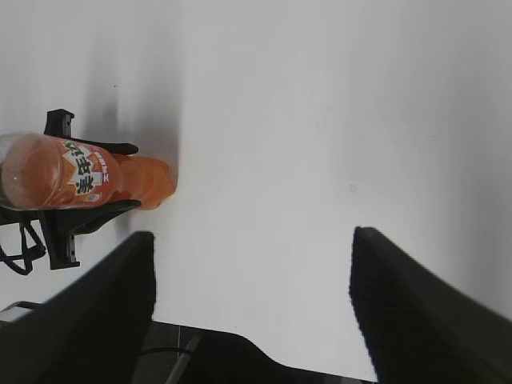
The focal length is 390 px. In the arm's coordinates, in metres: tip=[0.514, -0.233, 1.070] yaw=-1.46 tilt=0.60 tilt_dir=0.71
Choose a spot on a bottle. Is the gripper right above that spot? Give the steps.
Bottle: at (50, 172)
Going straight down, the gripper lands at: (352, 218)
Offset right in the picture ≈ -0.204 m
Offset up in the picture ≈ 0.041 m
Picture right, in the arm's axes = (cos(yaw), sin(yaw)) = (cos(-1.46), sin(-1.46)) = (0.111, -0.994)
Picture up, in the arm's axes = (-sin(yaw), cos(yaw)) = (0.994, 0.111)
Move = offset right × picture right + offset up × picture up = -0.204 × (0.111, -0.994) + 0.041 × (0.994, 0.111) = (0.018, 0.207) m
Target = tip + move = (0.514, -0.233) + (0.018, 0.207) = (0.532, -0.026) m
Distance to move = √(0.018² + 0.207²) = 0.208 m
Lined up (within 0.02 m)? 0.208 ≥ 0.02, so no
